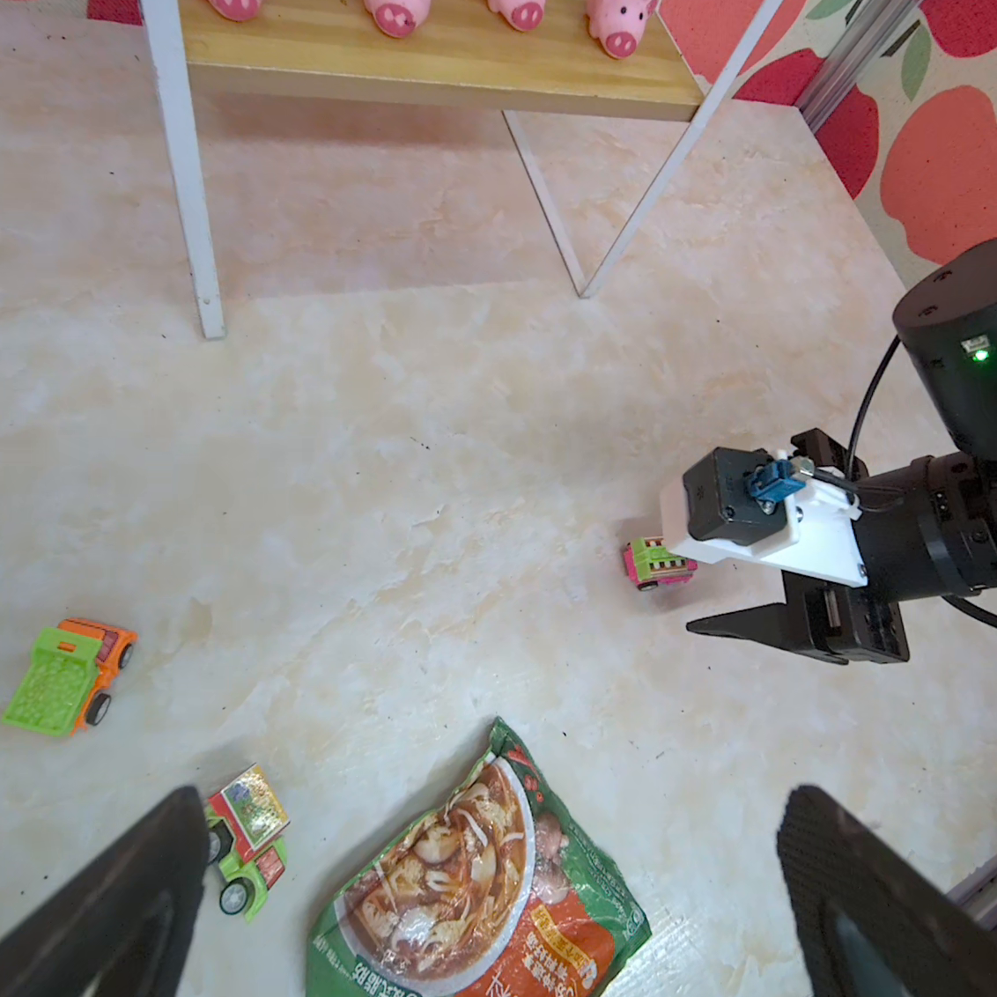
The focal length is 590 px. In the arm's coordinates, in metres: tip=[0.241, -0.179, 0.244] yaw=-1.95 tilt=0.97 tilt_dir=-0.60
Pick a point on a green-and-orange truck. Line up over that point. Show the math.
Green-and-orange truck: pixel (73, 677)
Going straight down, the gripper lands at: (349, 806)
Gap right in the image: about -0.124 m
Gap up in the image: about 0.047 m
Image right, in the arm's axes = (cos(yaw), sin(yaw)) = (cos(-1.95), sin(-1.95)) = (-0.370, -0.929)
Image up, in the arm's axes = (-sin(yaw), cos(yaw)) = (0.929, -0.370)
Move = gap right * image right + gap up * image up = -0.124 * (-0.370, -0.929) + 0.047 * (0.929, -0.370) = (0.090, 0.098) m
Goal = tip + move = (0.241, -0.179) + (0.090, 0.098) = (0.331, -0.081) m
Length of the move = sqrt(0.090^2 + 0.098^2) = 0.133 m
Lined up before the move (within 0.02 m)? 0.133 >= 0.02, so no
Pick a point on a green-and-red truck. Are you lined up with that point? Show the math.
Green-and-red truck: pixel (246, 838)
Going straight down, the gripper lands at: (349, 806)
Gap right in the image: about -0.045 m
Gap up in the image: about -0.011 m
Image right, in the arm's axes = (cos(yaw), sin(yaw)) = (cos(-1.95), sin(-1.95)) = (-0.370, -0.929)
Image up, in the arm's axes = (-sin(yaw), cos(yaw)) = (0.929, -0.370)
Move = gap right * image right + gap up * image up = -0.045 * (-0.370, -0.929) + (-0.011) * (0.929, -0.370) = (0.006, 0.046) m
Goal = tip + move = (0.241, -0.179) + (0.006, 0.046) = (0.247, -0.133) m
Length of the move = sqrt(0.006^2 + 0.046^2) = 0.046 m
Lined up (within 0.02 m)? 0.046 >= 0.02, so no
